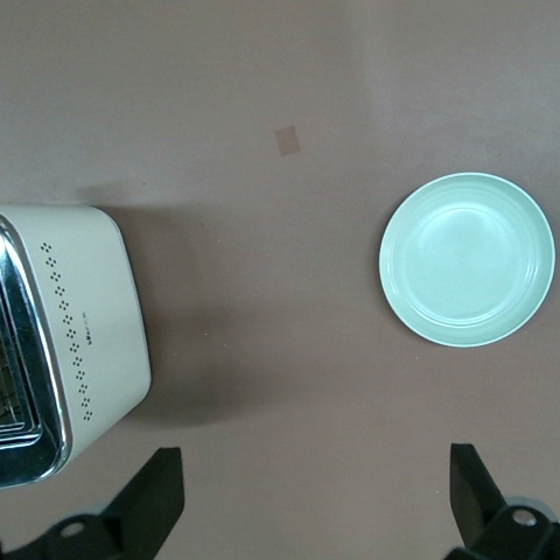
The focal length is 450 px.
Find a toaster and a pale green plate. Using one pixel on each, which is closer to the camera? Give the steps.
Toaster: at (60, 362), depth ≈ 38.8 cm
Pale green plate: at (467, 247), depth ≈ 52.8 cm
Comparison: 38.8 < 52.8
Answer: toaster
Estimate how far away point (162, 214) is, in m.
0.536
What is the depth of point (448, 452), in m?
0.574
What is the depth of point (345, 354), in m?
0.557
